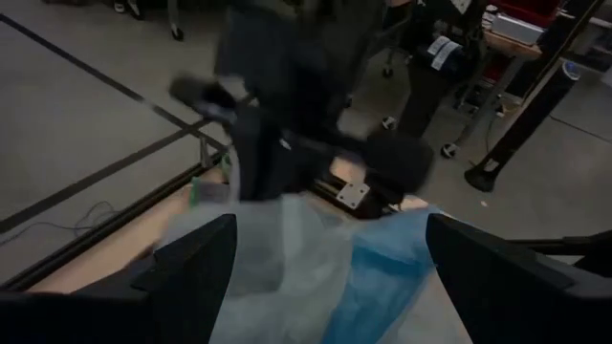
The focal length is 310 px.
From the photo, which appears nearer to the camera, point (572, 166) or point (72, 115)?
point (72, 115)

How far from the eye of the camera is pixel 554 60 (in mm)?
3205

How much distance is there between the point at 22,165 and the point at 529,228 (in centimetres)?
322.9

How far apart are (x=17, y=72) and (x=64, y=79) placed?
0.968 feet

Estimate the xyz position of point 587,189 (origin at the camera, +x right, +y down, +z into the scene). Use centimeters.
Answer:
(258.4, 13.8, 282.5)

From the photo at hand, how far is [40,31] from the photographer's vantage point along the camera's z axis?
2.711 m

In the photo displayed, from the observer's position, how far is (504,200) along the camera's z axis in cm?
238.8

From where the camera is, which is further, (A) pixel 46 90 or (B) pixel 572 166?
(B) pixel 572 166

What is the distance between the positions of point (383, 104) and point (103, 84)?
248.7 cm

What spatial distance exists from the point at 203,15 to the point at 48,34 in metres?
1.736

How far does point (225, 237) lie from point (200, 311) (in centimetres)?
2.2

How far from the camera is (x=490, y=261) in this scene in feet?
0.251

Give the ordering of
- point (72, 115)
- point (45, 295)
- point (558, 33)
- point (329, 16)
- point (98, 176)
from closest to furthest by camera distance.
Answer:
point (45, 295), point (329, 16), point (98, 176), point (72, 115), point (558, 33)

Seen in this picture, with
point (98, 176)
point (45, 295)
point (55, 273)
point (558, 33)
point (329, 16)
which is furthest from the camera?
point (558, 33)

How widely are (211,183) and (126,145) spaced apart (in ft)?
5.377

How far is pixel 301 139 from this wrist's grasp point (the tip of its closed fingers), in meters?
0.080

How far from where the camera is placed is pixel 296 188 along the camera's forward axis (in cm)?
18.7

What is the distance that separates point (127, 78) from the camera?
251.7 cm

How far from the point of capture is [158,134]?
2120 mm

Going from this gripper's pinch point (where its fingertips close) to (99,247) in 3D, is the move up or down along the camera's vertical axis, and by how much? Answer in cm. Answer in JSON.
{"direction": "down", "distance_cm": 10.8}

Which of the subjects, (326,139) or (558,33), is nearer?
(326,139)

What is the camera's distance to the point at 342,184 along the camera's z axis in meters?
0.776

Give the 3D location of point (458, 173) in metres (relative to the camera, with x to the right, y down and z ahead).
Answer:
(1.233, -0.011, 2.522)

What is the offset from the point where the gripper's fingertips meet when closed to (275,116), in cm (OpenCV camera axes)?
(-2.9, -5.3, 7.1)

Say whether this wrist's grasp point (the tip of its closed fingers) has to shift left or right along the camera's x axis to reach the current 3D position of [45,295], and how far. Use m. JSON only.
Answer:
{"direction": "left", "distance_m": 0.042}

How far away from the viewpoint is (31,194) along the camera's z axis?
156.3cm

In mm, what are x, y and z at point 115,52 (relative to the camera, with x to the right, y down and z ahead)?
(-1739, -1108, 2762)
